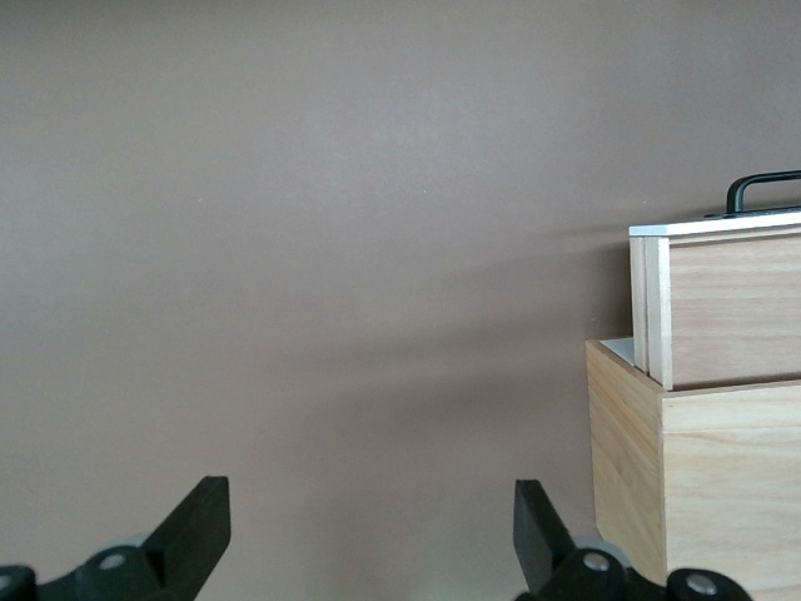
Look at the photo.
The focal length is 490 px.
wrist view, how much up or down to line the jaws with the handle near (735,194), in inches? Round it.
up: 5 in
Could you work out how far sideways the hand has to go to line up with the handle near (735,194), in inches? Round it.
right: 12 in
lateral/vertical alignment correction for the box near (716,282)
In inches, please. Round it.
right: 12 in, up: 2 in
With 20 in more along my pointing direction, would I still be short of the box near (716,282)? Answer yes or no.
no
